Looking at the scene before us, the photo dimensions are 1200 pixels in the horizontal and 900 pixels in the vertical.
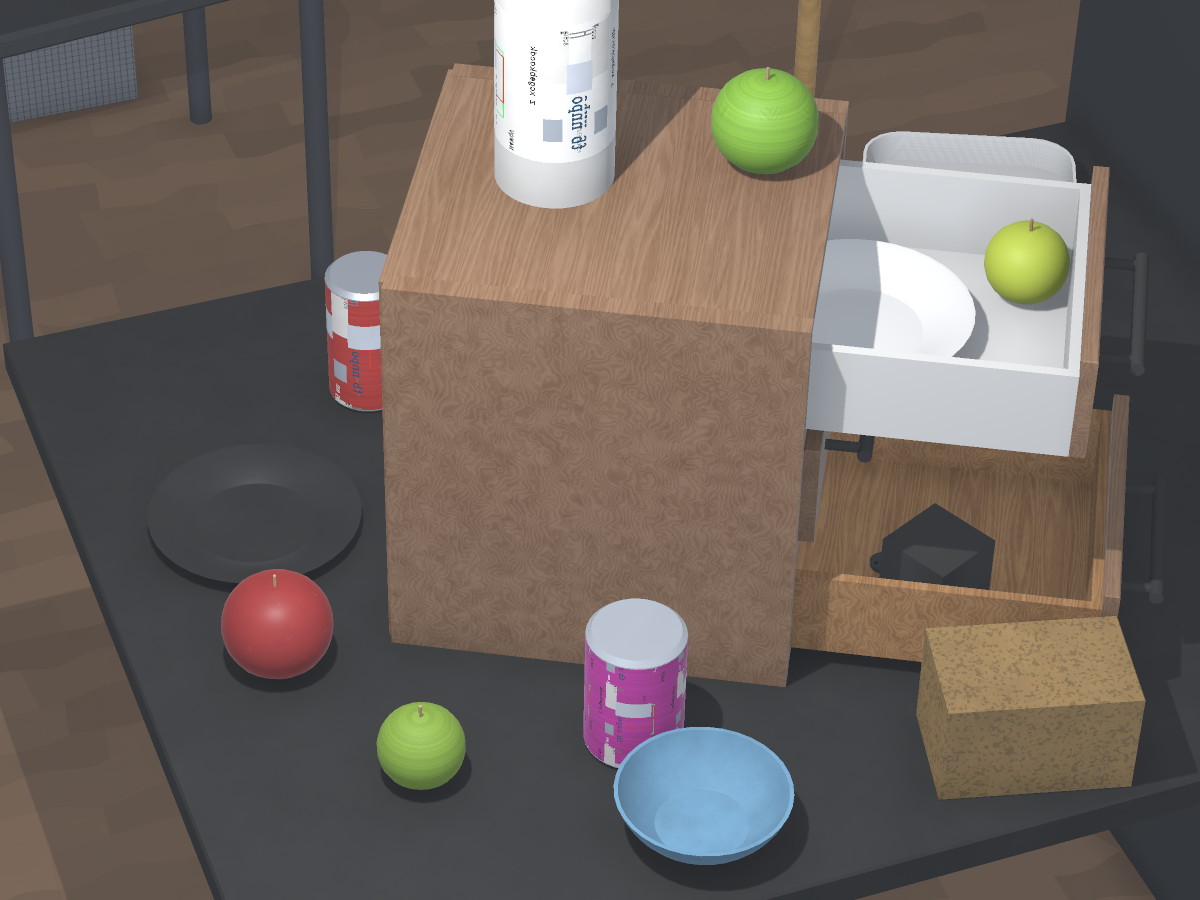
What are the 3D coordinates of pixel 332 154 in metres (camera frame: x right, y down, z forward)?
(-0.339, -0.374, 4.318)

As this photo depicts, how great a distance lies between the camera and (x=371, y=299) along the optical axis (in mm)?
2736

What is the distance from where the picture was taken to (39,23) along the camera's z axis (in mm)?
3698

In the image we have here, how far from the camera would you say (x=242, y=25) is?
4.54 meters

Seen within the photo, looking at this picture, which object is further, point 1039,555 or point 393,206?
point 393,206

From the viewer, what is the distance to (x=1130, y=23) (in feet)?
9.86

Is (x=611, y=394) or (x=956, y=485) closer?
(x=611, y=394)

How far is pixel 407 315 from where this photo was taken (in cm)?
239.7

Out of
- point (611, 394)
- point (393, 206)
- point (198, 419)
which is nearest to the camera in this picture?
point (611, 394)

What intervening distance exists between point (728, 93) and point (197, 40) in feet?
6.33

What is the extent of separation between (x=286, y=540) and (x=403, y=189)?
1628mm

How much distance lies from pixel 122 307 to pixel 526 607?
161.9cm

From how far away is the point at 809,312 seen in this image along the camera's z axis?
2.37 metres

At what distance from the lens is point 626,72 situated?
4.47m

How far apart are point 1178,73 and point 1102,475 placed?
47.8cm

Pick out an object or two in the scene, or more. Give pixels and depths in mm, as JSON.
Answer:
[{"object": "block", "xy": [938, 551], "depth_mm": 2572}, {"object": "bowl", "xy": [703, 794], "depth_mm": 2477}]

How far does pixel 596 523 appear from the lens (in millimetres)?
2495

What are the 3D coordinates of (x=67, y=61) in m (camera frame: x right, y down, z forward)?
(-0.676, -0.493, 4.328)
